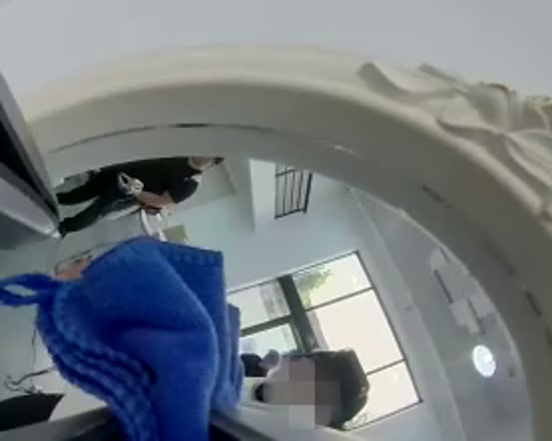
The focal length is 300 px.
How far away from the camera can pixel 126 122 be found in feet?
0.606

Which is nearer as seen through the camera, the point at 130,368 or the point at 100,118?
the point at 130,368

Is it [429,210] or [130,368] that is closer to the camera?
[130,368]

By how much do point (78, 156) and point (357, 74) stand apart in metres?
0.198

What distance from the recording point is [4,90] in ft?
0.324

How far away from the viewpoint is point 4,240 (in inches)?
3.52

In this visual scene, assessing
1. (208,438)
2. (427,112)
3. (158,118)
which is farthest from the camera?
(158,118)

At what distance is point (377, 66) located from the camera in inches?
6.15

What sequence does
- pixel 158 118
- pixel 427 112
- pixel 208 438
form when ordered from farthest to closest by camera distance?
pixel 158 118 → pixel 427 112 → pixel 208 438

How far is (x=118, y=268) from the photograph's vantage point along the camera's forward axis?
85mm

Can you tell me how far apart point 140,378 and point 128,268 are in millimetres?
34

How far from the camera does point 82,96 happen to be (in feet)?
0.547

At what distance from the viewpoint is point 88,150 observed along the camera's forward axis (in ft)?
0.640

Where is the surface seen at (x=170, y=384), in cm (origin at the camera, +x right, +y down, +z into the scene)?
(-2.8, 4.7, 7.4)

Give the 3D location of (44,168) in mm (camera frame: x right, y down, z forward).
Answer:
(-109, -28, 116)

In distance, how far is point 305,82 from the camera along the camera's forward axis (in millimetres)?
160

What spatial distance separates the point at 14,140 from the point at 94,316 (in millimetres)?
90

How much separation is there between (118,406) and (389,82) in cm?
18.0

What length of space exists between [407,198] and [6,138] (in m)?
0.205

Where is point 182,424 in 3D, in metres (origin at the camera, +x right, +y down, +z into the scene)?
(-0.023, 0.056, 0.070)

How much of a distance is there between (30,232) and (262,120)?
139 mm

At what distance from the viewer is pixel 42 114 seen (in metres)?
0.164
